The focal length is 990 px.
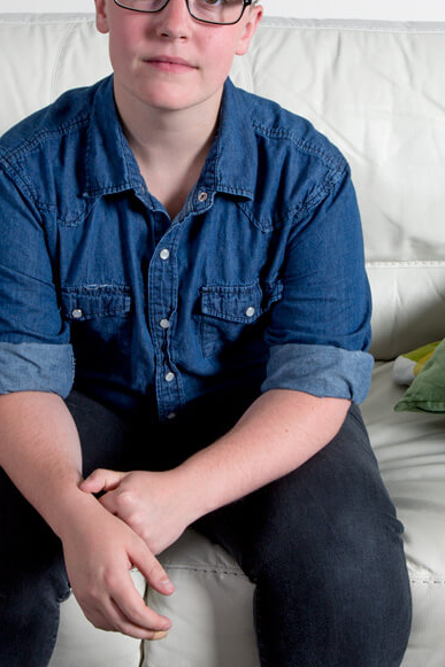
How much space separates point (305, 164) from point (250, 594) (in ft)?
1.66

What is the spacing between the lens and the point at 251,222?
1194mm

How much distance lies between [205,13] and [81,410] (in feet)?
1.66

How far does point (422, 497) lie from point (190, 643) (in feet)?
1.07

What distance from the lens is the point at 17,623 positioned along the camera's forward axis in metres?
1.02

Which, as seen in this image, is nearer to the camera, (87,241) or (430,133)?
(87,241)

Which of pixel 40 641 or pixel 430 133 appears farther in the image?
pixel 430 133

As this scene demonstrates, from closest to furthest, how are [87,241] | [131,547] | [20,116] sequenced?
[131,547]
[87,241]
[20,116]

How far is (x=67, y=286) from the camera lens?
119cm

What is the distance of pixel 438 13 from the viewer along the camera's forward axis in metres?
1.94

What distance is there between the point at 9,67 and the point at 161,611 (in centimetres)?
92

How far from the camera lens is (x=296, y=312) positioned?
1.17m

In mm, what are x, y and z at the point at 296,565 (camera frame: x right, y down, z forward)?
(75, 237, 1038)

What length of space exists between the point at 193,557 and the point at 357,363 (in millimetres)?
290

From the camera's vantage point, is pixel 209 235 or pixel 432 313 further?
pixel 432 313

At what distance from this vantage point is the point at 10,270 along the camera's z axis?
3.74 feet

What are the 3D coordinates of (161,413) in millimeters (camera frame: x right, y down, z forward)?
(-77, 99, 1246)

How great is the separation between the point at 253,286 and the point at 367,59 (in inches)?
23.9

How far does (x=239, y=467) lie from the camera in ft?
3.49

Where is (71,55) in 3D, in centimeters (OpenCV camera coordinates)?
(-25, -46, 158)

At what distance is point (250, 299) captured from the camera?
1215 mm

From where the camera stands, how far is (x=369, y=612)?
103 cm

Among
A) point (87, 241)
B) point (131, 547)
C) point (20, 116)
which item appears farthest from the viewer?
point (20, 116)
